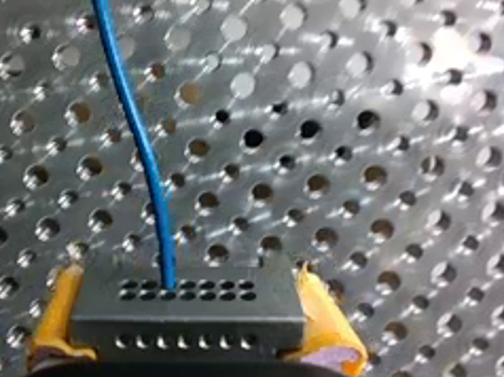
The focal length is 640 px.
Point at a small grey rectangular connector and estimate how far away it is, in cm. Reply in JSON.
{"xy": [229, 316], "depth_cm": 10.9}
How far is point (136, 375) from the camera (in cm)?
8.3
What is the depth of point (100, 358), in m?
0.113
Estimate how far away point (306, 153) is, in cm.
22.7
